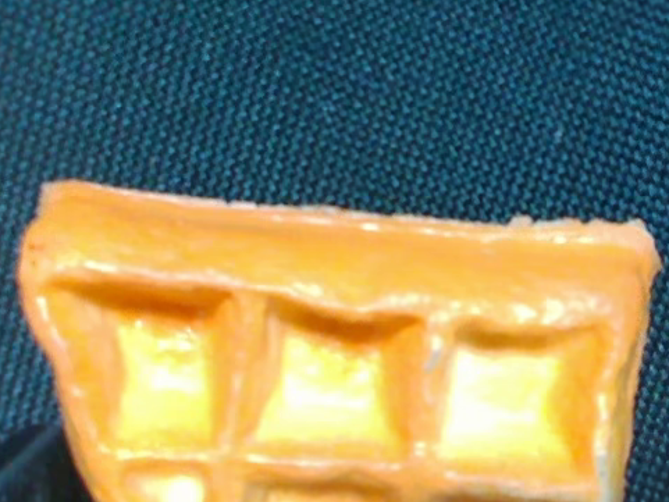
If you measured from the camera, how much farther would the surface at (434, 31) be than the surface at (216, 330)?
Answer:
0.028 m.
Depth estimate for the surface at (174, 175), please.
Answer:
0.133 m.
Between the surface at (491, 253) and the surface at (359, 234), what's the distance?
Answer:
0.017 m.
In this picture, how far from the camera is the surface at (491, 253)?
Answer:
0.106 m.
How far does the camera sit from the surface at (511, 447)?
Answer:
0.103 m.
